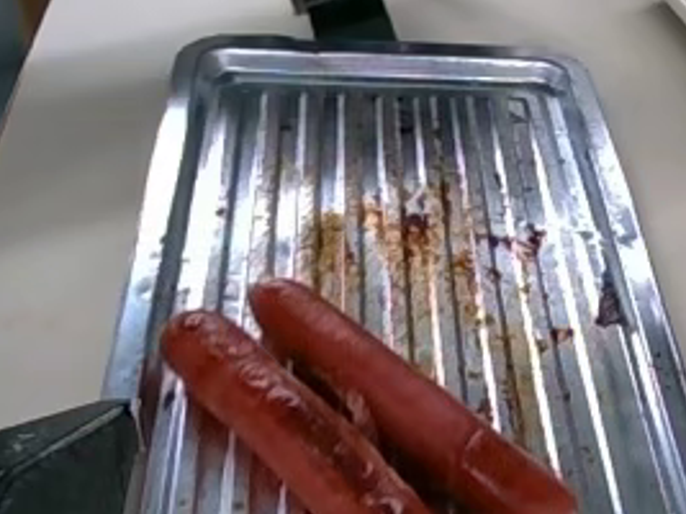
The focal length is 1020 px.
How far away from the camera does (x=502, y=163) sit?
34.1cm

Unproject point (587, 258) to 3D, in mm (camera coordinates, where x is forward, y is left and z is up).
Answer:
(302, -74, 0)

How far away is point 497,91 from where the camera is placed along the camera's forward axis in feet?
1.223

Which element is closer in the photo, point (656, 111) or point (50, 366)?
point (50, 366)

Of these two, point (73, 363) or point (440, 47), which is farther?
point (440, 47)

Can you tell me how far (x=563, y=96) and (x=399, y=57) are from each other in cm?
6.1

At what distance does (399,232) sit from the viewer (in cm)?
31.2

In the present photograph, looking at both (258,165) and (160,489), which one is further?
(258,165)

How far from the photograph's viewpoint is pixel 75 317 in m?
0.286

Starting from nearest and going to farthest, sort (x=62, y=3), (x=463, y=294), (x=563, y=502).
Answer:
(x=563, y=502) < (x=463, y=294) < (x=62, y=3)

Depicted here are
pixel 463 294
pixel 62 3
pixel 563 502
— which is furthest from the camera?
pixel 62 3

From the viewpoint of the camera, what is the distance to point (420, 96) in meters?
0.368

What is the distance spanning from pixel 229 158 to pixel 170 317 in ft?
0.262

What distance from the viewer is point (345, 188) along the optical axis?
1.074 feet

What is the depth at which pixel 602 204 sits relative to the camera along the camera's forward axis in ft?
1.055

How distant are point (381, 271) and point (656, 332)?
0.081 m

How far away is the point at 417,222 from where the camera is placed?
1.037 feet

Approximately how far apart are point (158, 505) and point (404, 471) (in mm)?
55

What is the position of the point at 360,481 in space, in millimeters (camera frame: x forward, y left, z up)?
(207, -4, -46)

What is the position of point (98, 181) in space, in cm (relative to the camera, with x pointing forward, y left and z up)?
(33.9, 7.7, 2.4)

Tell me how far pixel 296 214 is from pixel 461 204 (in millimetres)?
52

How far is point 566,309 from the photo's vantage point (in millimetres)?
284

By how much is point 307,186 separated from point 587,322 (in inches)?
3.99
